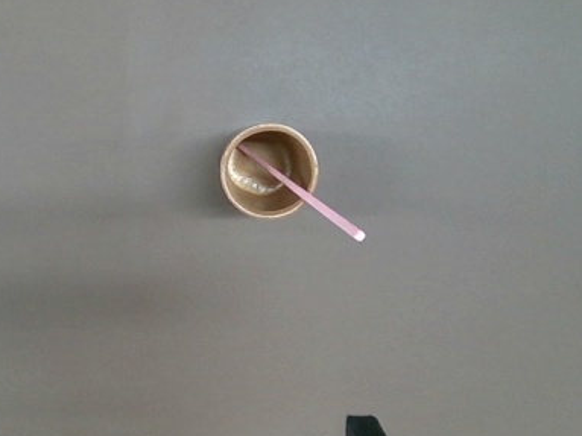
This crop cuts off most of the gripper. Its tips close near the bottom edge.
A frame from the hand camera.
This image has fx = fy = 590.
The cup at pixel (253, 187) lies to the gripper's right.
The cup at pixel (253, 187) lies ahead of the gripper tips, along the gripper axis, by 44.0 centimetres.
